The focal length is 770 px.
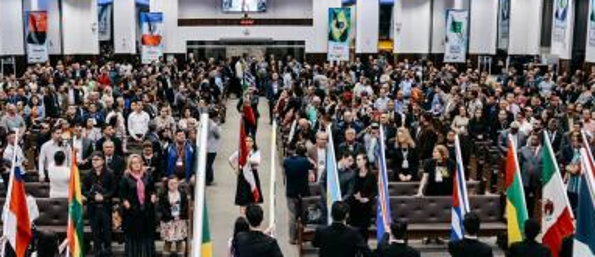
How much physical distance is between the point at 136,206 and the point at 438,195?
14.2ft

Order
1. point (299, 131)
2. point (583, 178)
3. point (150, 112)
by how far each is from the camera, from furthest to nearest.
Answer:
point (150, 112), point (299, 131), point (583, 178)

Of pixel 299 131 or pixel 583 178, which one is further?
pixel 299 131

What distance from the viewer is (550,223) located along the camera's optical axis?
717cm

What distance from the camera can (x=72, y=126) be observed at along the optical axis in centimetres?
1337

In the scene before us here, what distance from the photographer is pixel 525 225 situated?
22.1 ft

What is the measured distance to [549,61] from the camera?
2696 cm

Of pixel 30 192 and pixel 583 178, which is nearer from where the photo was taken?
pixel 583 178

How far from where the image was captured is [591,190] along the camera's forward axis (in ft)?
13.7

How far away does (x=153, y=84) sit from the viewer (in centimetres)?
1949

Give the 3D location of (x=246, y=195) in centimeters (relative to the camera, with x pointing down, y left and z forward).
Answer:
(94, 71, 1077)

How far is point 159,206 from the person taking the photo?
9865mm

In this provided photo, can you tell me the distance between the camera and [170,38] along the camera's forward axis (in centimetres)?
3820

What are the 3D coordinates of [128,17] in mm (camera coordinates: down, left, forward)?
(-5357, 8184, 37043)

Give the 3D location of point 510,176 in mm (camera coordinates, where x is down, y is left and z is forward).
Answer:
(512, -2243, 8291)

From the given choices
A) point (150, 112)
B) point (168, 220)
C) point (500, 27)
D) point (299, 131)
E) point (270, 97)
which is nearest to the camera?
point (168, 220)

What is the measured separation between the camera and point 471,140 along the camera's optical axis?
46.0ft

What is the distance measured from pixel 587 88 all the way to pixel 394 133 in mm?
8700

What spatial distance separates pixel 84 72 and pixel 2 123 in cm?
1380

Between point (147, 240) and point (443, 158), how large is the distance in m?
4.35

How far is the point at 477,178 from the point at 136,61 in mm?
24357

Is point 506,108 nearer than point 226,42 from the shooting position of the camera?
Yes

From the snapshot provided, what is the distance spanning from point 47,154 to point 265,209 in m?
3.77
